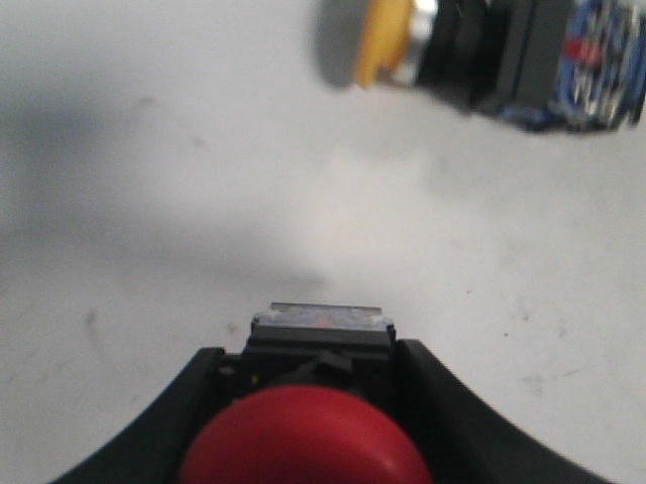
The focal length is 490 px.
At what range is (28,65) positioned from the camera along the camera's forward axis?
190mm

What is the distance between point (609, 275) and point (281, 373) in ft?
0.469

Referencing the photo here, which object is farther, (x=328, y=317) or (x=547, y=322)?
(x=547, y=322)

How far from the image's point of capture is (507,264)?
0.187m

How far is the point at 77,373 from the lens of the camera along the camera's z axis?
0.200 metres

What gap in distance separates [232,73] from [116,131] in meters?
0.050

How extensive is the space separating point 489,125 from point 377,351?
0.113m

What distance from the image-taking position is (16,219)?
196 mm

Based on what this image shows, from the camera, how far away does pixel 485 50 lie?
6.20 inches

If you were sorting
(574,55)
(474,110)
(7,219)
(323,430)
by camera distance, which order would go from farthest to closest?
(7,219) > (474,110) > (574,55) > (323,430)

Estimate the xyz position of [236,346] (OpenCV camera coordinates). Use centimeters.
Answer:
(-3.4, 5.0, 19.6)

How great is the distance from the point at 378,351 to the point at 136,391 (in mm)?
137

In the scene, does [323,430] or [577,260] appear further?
[577,260]

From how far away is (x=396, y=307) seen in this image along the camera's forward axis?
19.1cm

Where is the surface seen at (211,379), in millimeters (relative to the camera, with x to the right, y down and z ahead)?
(-21, 30, 95)

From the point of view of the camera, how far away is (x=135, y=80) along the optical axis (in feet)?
0.619

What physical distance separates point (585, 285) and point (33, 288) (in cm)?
21.3

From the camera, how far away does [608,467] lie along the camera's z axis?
191 mm

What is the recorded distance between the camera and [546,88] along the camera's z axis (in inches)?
5.93

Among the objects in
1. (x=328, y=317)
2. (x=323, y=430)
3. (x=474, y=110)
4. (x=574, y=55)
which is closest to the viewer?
(x=323, y=430)

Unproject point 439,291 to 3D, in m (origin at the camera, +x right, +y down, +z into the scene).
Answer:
(0.044, 0.027, 0.189)

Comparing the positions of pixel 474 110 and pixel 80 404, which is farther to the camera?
pixel 80 404

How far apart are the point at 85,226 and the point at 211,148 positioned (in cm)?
5.9
